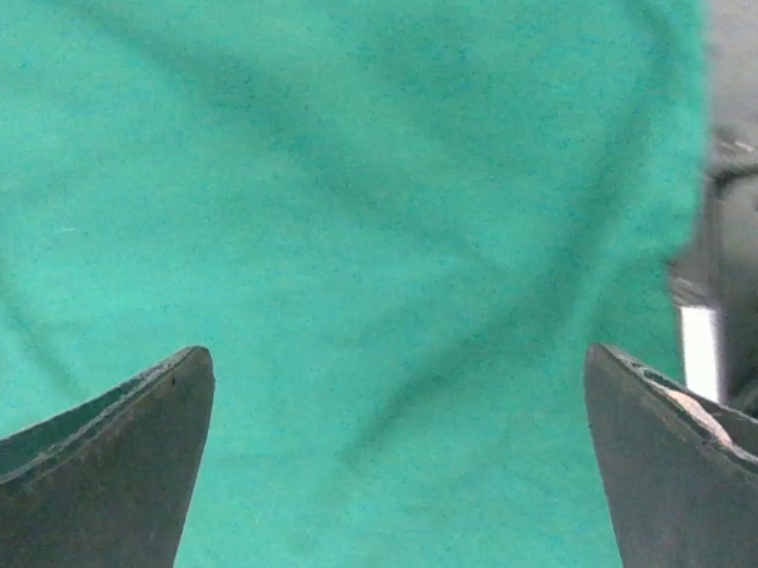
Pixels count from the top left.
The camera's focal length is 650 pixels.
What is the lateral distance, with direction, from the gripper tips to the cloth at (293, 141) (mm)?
35 millimetres to the left
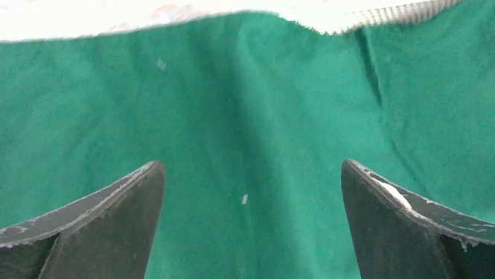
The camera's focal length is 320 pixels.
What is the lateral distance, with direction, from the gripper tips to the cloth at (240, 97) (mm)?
10 millimetres to the left
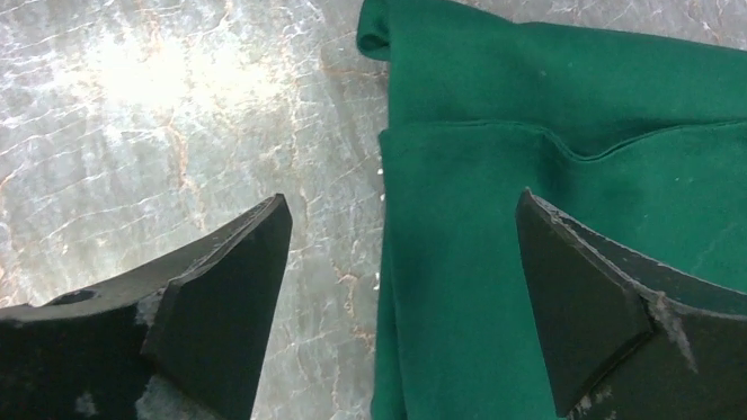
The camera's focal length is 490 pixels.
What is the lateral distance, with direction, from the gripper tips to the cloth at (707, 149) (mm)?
138 millimetres to the right
